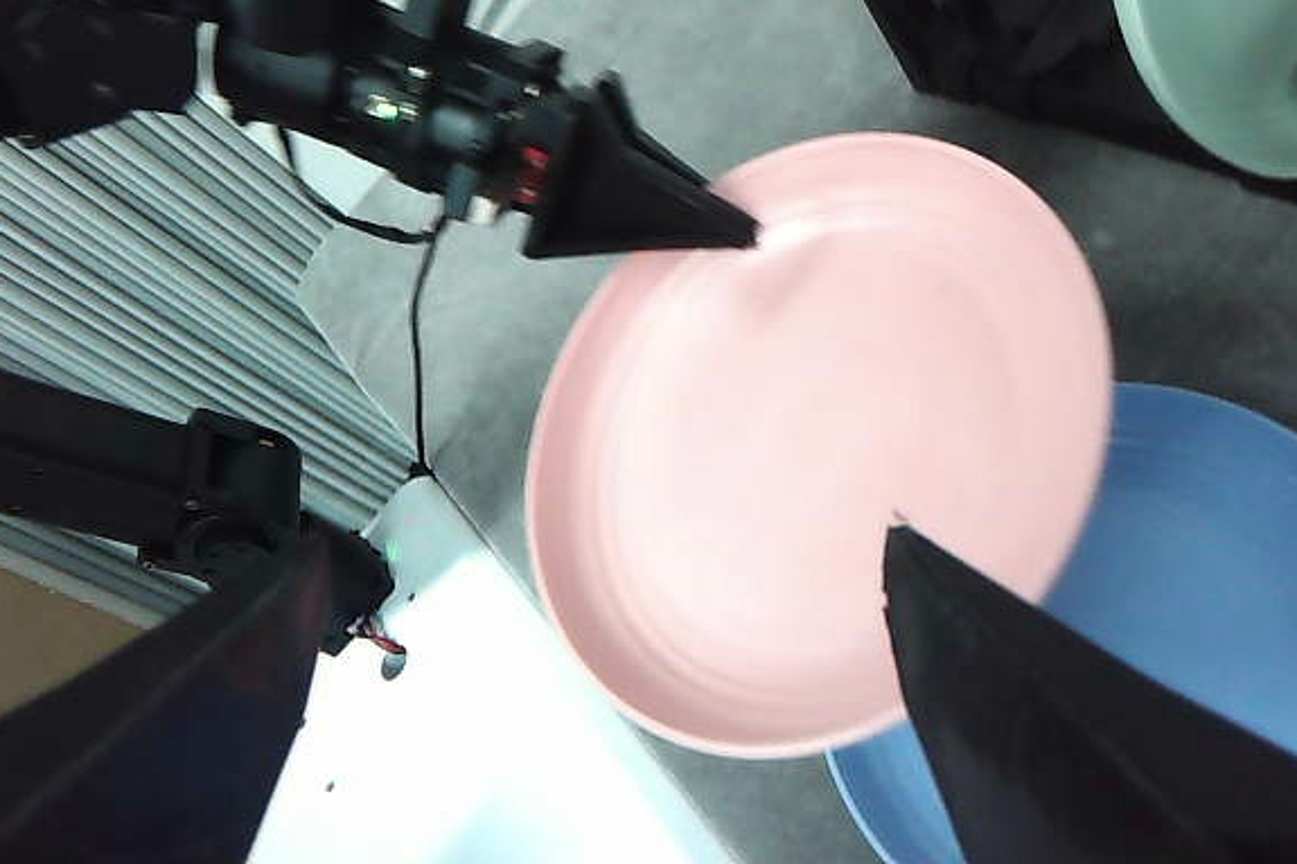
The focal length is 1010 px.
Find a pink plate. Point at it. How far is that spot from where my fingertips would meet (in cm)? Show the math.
Where the fingertips would meet: pixel (610, 563), depth ≈ 12.3 cm
Pink plate: pixel (896, 362), depth ≈ 33.0 cm
Forward = object depth - fingertip depth = 33.0 - 12.3 = 20.7 cm
Right of the fingertips ≈ 9.4 cm
Down from the fingertips ≈ -1.6 cm
Total distance = sqrt(forward^2 + right^2 + down^2) = sqrt(20.7^2 + 9.4^2 + (-1.6)^2) = 22.8 cm
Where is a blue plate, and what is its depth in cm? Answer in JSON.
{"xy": [1183, 576], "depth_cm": 35.3}
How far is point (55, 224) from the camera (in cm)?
140.1
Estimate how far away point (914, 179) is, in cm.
33.3
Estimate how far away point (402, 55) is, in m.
0.342
